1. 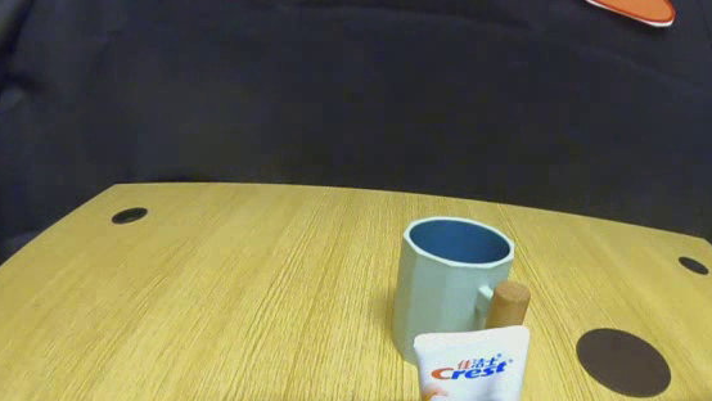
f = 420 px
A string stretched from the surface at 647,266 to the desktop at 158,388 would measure 0.606 m.
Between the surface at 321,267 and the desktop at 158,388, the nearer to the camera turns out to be the desktop at 158,388.
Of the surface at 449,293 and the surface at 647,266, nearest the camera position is the surface at 449,293.
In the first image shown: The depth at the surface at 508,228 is 0.554 m.
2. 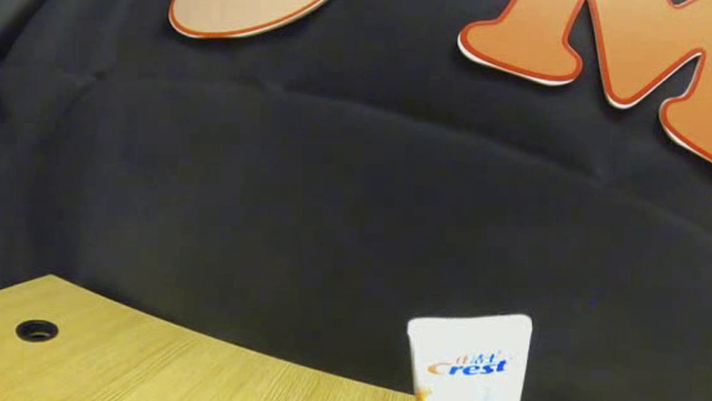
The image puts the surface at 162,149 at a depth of 0.465 m.
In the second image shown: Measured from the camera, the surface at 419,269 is 0.407 m away.
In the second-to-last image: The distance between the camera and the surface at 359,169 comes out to 0.645 m.
